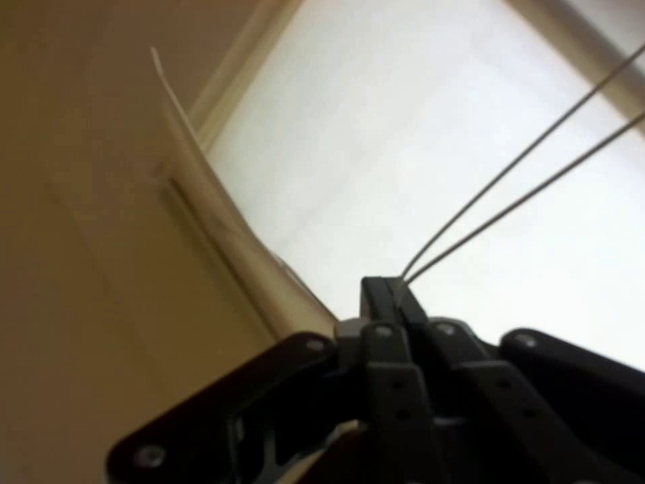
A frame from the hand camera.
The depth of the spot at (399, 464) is 0.07 metres.
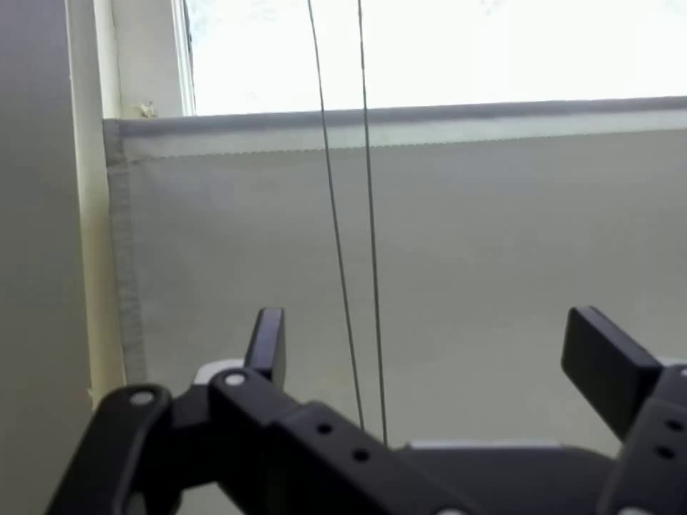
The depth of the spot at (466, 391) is 0.28 metres.
